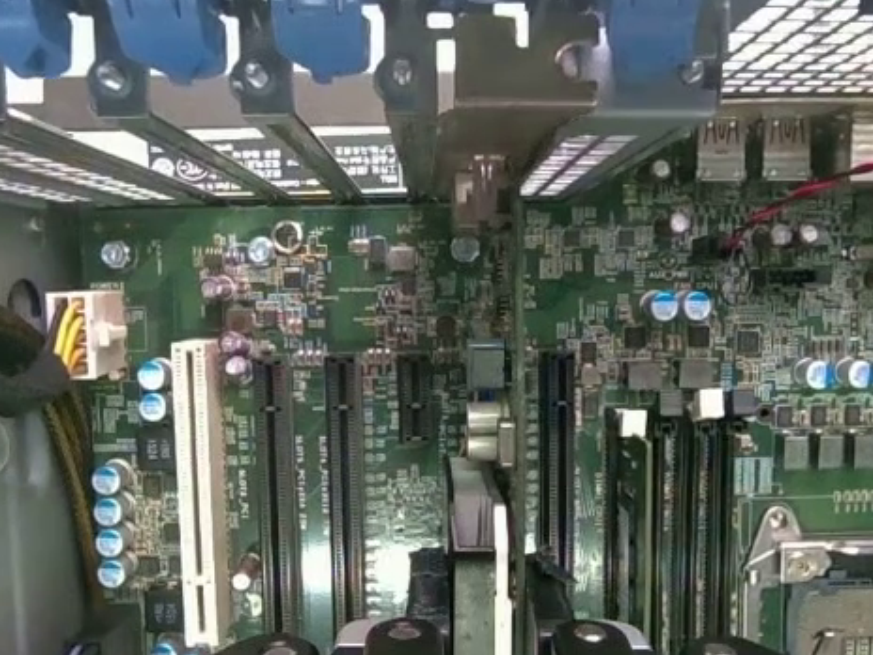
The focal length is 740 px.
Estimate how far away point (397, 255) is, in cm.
21.3
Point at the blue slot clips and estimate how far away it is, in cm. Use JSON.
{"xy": [309, 17], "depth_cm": 9.1}
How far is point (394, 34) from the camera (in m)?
0.100
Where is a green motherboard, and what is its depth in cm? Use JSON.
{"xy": [396, 319], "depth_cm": 21.6}
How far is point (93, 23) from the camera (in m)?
0.097
